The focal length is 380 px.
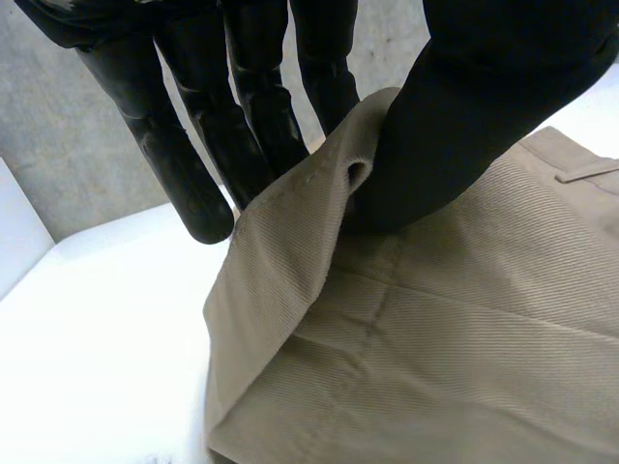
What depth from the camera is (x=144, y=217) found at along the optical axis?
67.6 cm

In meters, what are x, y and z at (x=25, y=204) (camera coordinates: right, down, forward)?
(-0.492, -0.053, 0.650)

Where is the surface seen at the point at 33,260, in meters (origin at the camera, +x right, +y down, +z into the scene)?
(-0.454, 0.042, 0.616)

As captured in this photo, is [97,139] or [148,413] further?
[97,139]

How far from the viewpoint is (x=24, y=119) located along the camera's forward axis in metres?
0.620

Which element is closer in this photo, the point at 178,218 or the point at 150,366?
the point at 150,366

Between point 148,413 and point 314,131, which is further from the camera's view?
point 314,131

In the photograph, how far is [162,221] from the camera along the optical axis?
2.081 feet

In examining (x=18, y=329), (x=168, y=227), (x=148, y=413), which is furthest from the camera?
(x=168, y=227)

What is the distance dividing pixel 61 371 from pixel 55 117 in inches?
18.68

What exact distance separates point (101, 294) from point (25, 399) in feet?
0.516

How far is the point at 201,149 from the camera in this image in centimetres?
69.8

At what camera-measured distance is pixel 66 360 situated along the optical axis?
14.05 inches

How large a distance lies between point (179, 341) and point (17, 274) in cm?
40.0

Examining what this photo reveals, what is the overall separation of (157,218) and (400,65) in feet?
1.759

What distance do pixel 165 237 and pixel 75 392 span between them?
291 millimetres

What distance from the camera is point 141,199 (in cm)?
71.1

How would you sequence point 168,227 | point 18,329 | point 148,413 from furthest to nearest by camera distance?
point 168,227
point 18,329
point 148,413

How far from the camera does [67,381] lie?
12.97 inches

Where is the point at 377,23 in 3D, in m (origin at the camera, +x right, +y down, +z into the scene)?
(0.123, -0.387, 0.689)

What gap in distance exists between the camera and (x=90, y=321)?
41.1 centimetres

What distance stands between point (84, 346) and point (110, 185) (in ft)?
1.324

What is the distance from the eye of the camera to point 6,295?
0.531 meters
